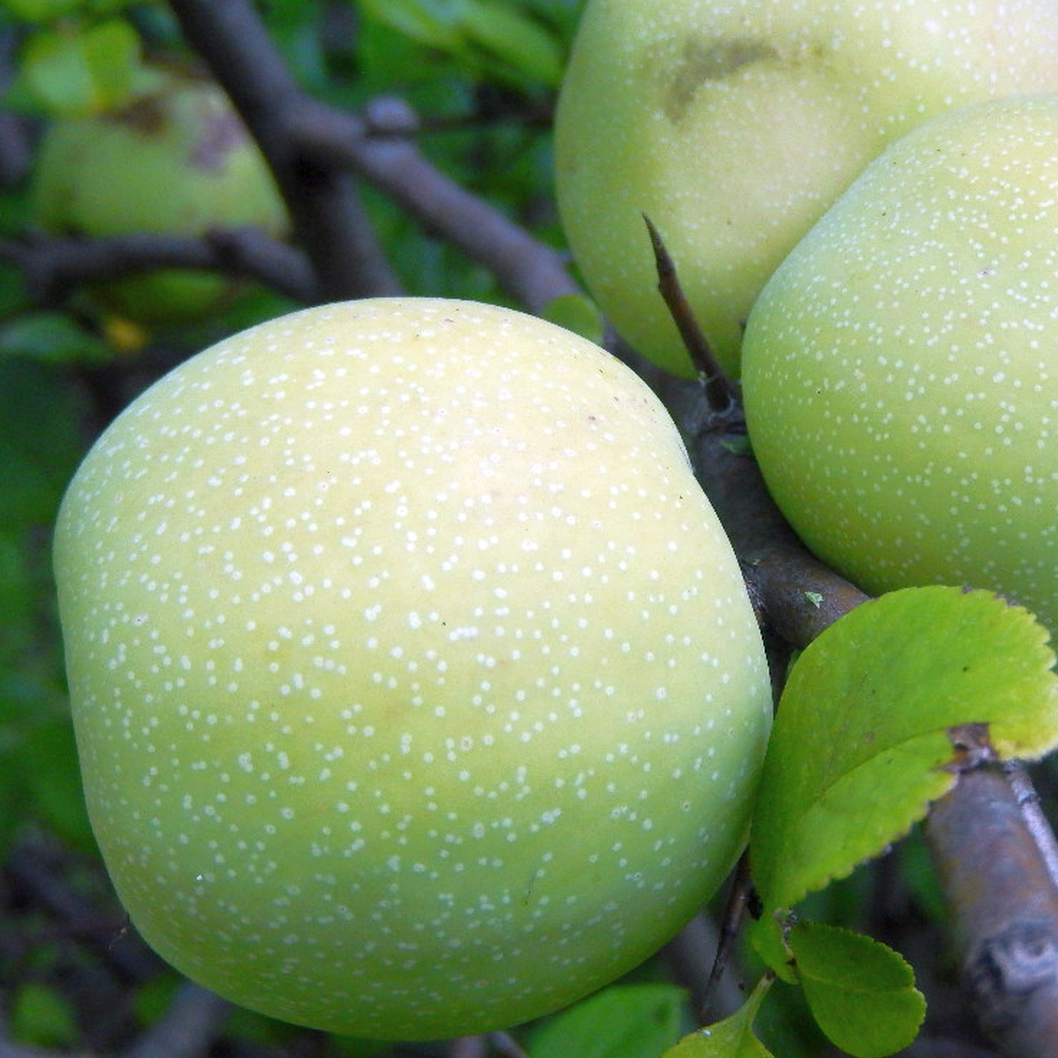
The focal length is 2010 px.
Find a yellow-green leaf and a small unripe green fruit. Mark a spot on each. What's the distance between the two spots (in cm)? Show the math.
Yellow-green leaf: pixel (896, 728), depth ≈ 15.2 cm
Small unripe green fruit: pixel (404, 667), depth ≈ 15.7 cm
Offset in the image plane ≈ 3.8 cm
Depth offset = 15.7 − 15.2 = 0.5 cm
Total distance = √(offset in the image plane² + depth offset²) = √(3.8² + 0.5²) = 3.8 cm
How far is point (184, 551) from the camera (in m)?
0.163
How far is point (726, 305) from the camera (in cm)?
21.4
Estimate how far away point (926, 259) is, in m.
0.180
